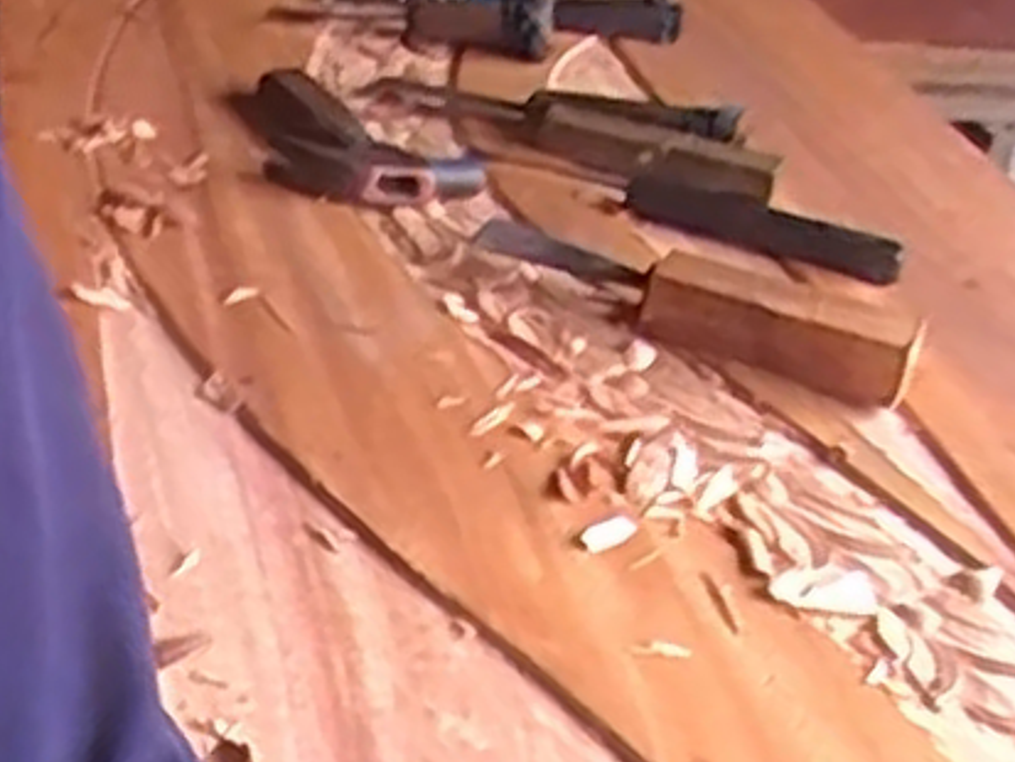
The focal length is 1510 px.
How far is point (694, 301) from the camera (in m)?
0.717
